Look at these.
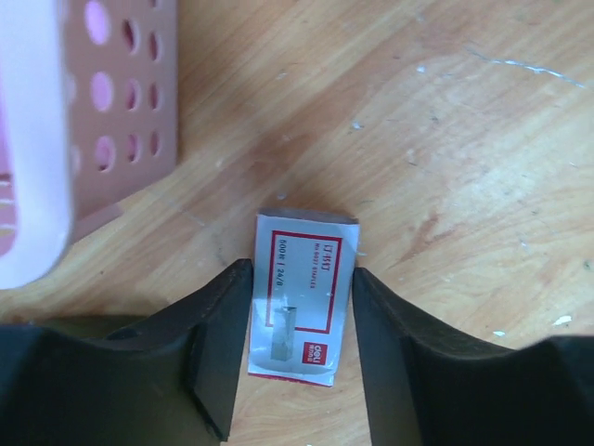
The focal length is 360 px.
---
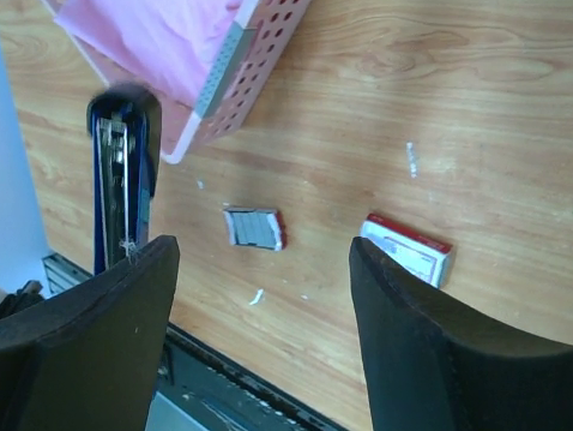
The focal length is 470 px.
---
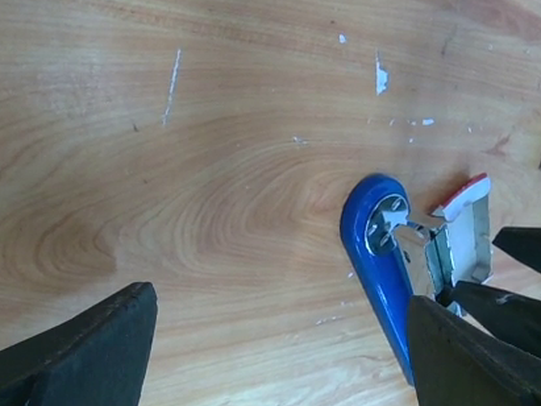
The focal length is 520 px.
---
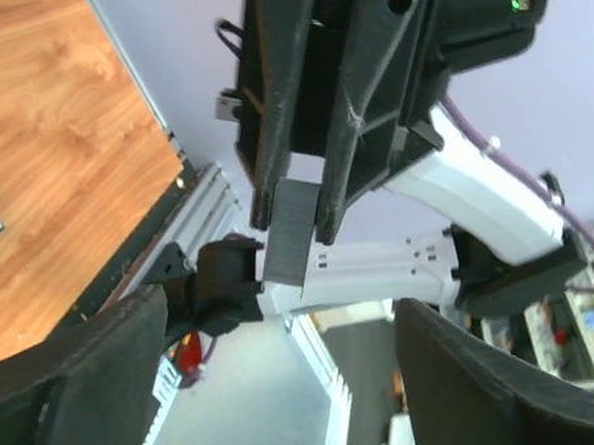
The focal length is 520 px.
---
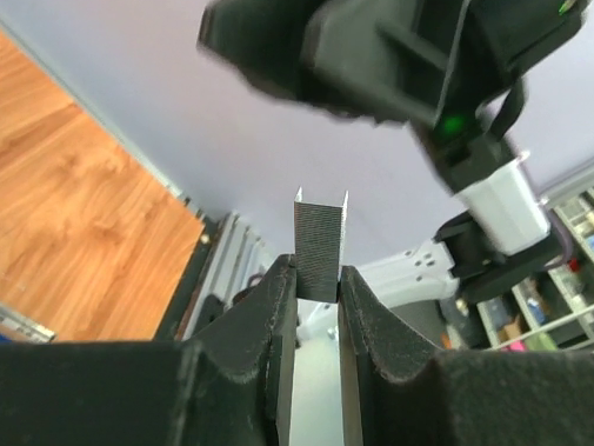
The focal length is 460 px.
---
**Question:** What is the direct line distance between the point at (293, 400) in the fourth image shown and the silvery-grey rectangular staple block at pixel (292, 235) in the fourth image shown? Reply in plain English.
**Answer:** The distance separating the point at (293, 400) in the fourth image shown and the silvery-grey rectangular staple block at pixel (292, 235) in the fourth image shown is roughly 763 mm.

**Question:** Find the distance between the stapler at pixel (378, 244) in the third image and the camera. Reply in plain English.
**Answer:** As far as I can tell, the stapler at pixel (378, 244) in the third image is 223 mm from the camera.

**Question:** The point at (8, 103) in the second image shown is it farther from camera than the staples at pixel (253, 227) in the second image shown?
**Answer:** Yes.

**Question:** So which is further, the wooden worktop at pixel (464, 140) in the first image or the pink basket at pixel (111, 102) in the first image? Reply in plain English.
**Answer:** Depth comparison of the wooden worktop at pixel (464, 140) in the first image and the pink basket at pixel (111, 102) in the first image: the farther is the wooden worktop.

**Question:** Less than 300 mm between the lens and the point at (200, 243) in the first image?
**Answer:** Yes.

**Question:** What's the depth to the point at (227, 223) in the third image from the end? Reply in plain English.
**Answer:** As far as I can tell, the point at (227, 223) in the third image from the end is 180 mm from the camera.

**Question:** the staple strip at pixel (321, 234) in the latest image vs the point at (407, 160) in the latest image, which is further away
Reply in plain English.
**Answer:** Of the staple strip at pixel (321, 234) in the latest image and the point at (407, 160) in the latest image, the one sitting further away is the point at (407, 160) in the latest image.

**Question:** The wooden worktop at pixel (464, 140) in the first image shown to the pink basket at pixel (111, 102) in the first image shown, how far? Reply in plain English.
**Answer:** The real-world distance between the wooden worktop at pixel (464, 140) in the first image shown and the pink basket at pixel (111, 102) in the first image shown is approximately 117 mm.

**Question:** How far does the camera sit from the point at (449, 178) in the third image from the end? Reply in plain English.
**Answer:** The estimated depth of the point at (449, 178) in the third image from the end from the camera is 265 mm.

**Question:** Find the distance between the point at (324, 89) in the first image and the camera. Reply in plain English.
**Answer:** The point at (324, 89) in the first image lies at roughly 133 mm from the camera.

